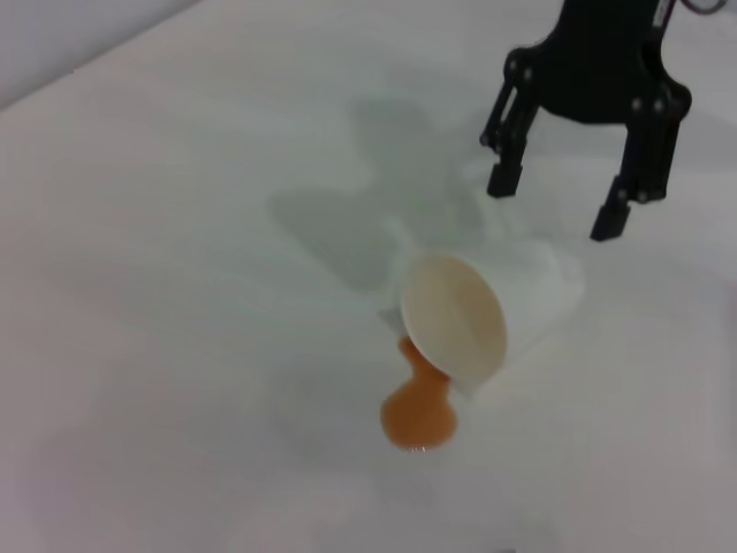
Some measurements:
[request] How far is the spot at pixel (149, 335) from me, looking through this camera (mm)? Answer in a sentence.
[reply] Looking through the camera, the spot at pixel (149, 335) is about 372 mm away.
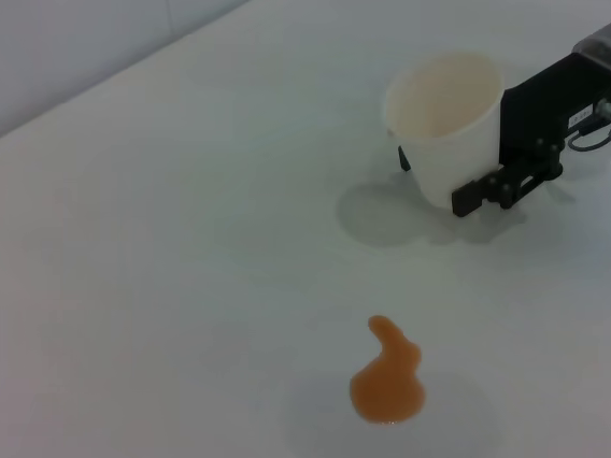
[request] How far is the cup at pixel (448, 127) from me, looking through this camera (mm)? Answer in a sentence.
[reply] Looking through the camera, the cup at pixel (448, 127) is about 421 mm away.
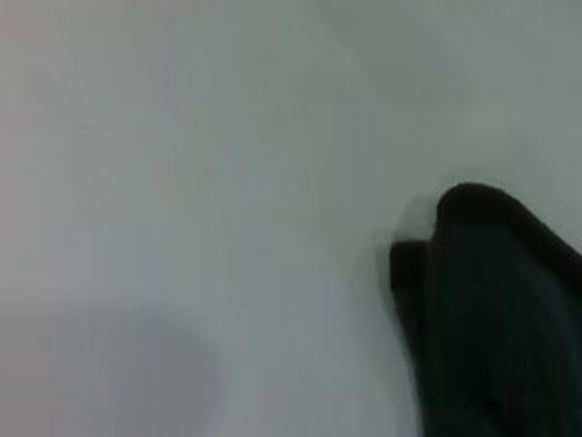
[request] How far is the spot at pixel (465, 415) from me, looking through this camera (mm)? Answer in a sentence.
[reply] Looking through the camera, the spot at pixel (465, 415) is about 204 mm away.
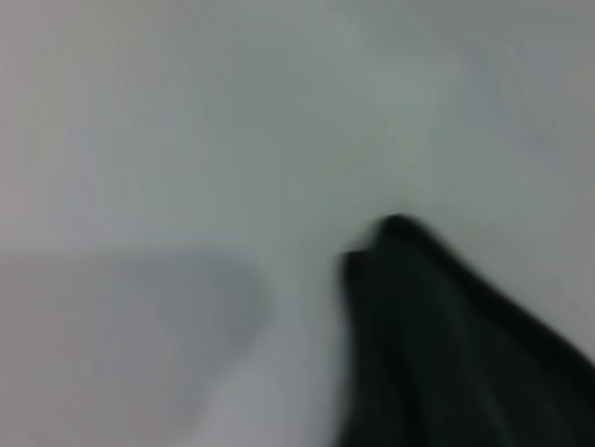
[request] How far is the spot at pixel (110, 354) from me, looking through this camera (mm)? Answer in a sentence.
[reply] Looking through the camera, the spot at pixel (110, 354) is about 212 mm away.
